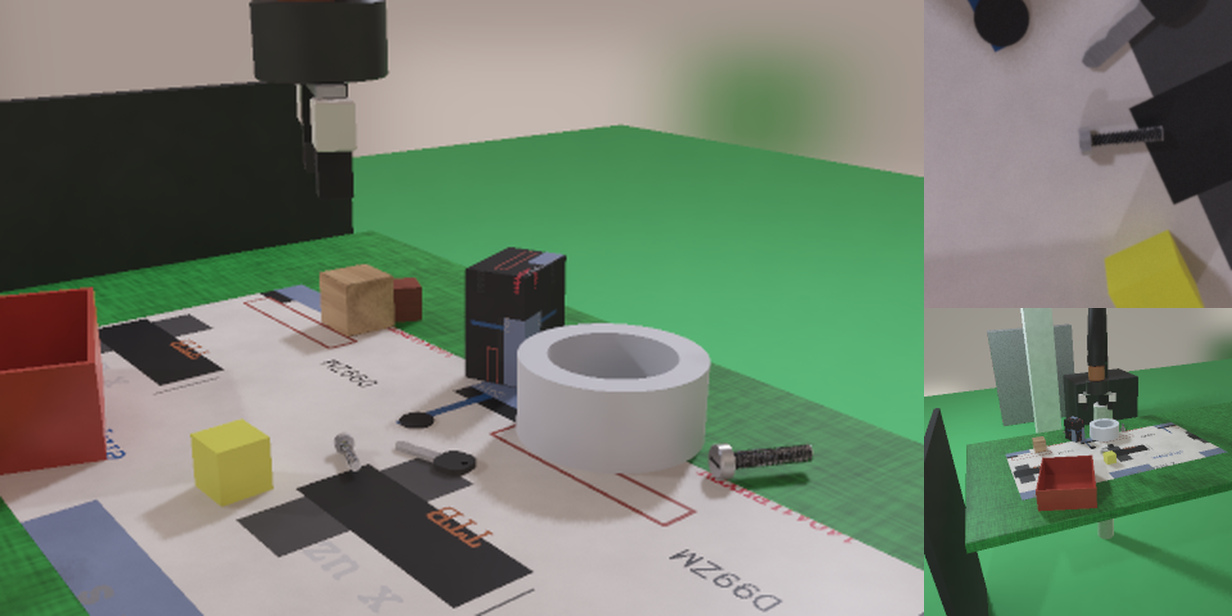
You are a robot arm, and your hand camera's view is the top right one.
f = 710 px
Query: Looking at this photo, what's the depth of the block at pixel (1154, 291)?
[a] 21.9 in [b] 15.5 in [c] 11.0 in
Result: [c] 11.0 in
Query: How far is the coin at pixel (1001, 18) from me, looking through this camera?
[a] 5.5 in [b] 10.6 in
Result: [b] 10.6 in
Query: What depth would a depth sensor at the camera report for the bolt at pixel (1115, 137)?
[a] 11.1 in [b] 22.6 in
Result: [a] 11.1 in
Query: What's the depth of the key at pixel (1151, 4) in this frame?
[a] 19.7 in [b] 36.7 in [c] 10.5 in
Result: [c] 10.5 in
